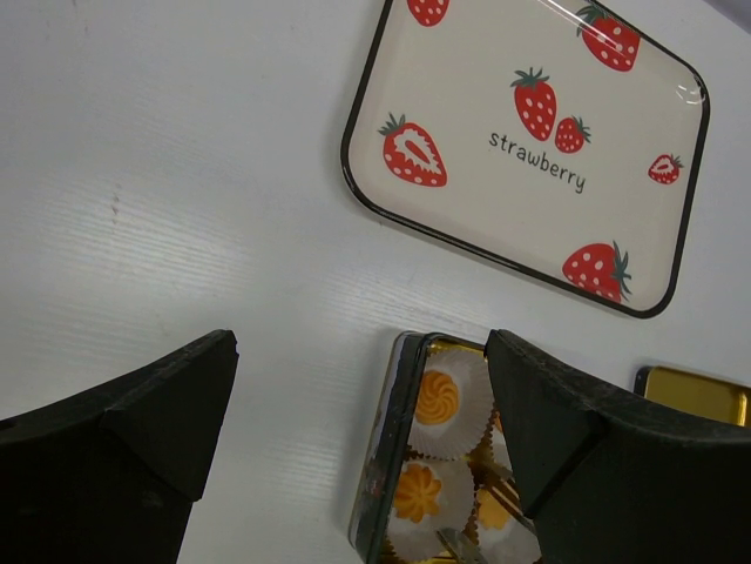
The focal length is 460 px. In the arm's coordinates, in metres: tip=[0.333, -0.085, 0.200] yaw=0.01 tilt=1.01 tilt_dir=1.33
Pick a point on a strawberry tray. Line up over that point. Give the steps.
Strawberry tray: pixel (528, 132)
Going straight down, the gripper lands at: (276, 331)
Offset right in the picture: about 0.217 m
Offset up in the picture: about 0.172 m
Picture right, in the arm's axes = (cos(yaw), sin(yaw)) = (cos(0.01), sin(0.01)) = (1.000, 0.010)
Picture up, in the arm's axes = (-sin(yaw), cos(yaw)) = (-0.010, 1.000)
Move = offset right * picture right + offset up * picture up = 0.217 * (1.000, 0.010) + 0.172 * (-0.010, 1.000) = (0.215, 0.174) m
Goal = tip + move = (0.333, -0.085) + (0.215, 0.174) = (0.548, 0.089) m
Distance to move = sqrt(0.215^2 + 0.174^2) = 0.277 m
Lined up to begin with (within 0.02 m)? 0.277 >= 0.02, so no
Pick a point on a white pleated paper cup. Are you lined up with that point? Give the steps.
White pleated paper cup: pixel (444, 441)
Going straight down, the gripper lands at: (276, 331)
Offset right in the picture: about 0.126 m
Offset up in the picture: about -0.086 m
Picture right, in the arm's axes = (cos(yaw), sin(yaw)) = (cos(0.01), sin(0.01)) = (1.000, 0.010)
Picture up, in the arm's axes = (-sin(yaw), cos(yaw)) = (-0.010, 1.000)
Move = offset right * picture right + offset up * picture up = 0.126 * (1.000, 0.010) + (-0.086) * (-0.010, 1.000) = (0.127, -0.085) m
Goal = tip + move = (0.333, -0.085) + (0.127, -0.085) = (0.460, -0.170) m
Distance to move = sqrt(0.127^2 + (-0.085)^2) = 0.153 m
Lined up (within 0.02 m)? 0.153 >= 0.02, so no
